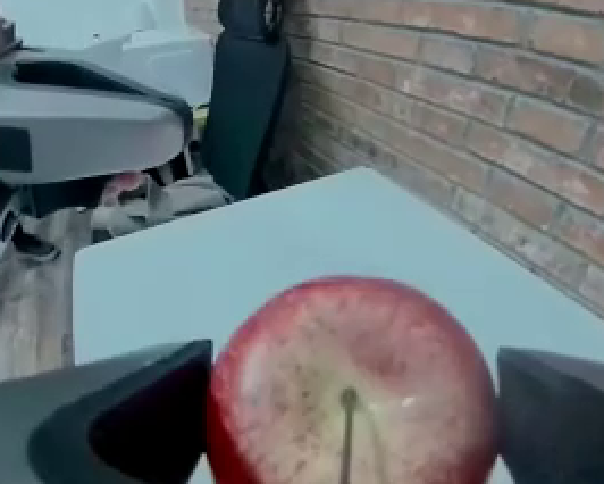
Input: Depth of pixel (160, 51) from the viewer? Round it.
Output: 39 inches
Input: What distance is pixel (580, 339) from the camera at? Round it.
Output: 14 inches
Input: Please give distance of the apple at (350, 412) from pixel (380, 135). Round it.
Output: 27 inches
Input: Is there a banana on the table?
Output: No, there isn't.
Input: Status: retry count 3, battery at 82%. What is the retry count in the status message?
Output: The retry count is 3.
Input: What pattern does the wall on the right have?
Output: A brick pattern
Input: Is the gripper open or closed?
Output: Open, around an object
